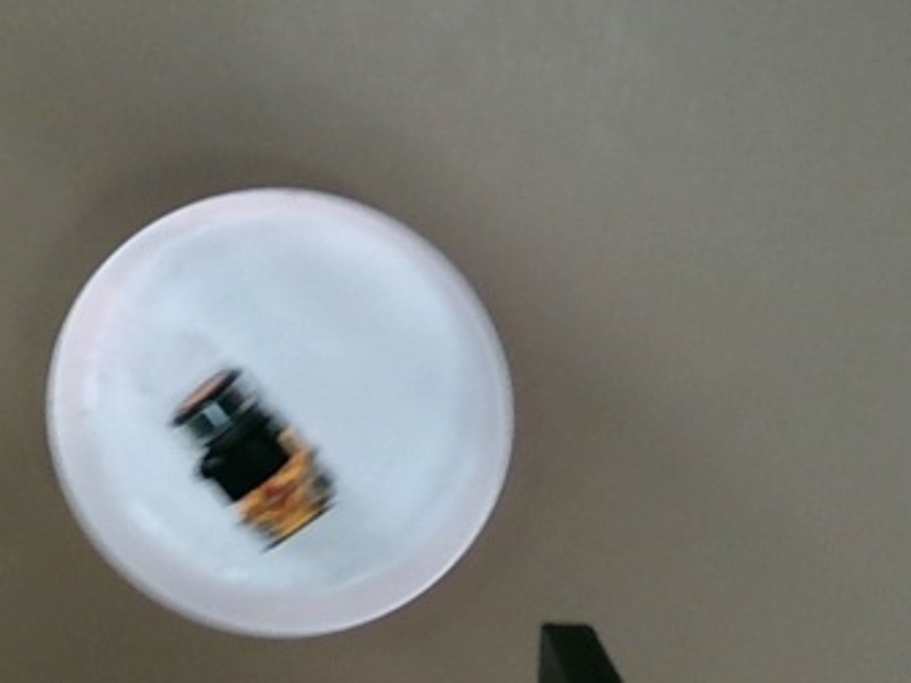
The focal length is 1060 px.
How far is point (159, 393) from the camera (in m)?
0.44
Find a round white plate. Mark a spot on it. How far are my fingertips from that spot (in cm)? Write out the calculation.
Where the fingertips would meet: pixel (239, 649), depth ≈ 16.4 cm
Round white plate: pixel (360, 336), depth ≈ 42.2 cm
Forward = object depth - fingertip depth = 42.2 - 16.4 = 25.8 cm
Right of the fingertips ≈ 3.2 cm
Down from the fingertips ≈ -3.2 cm
Distance = √(forward² + right² + down²) = √(25.8² + 3.2² + (-3.2)²) = 26.2 cm
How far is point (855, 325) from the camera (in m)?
0.41
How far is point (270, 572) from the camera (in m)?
0.44
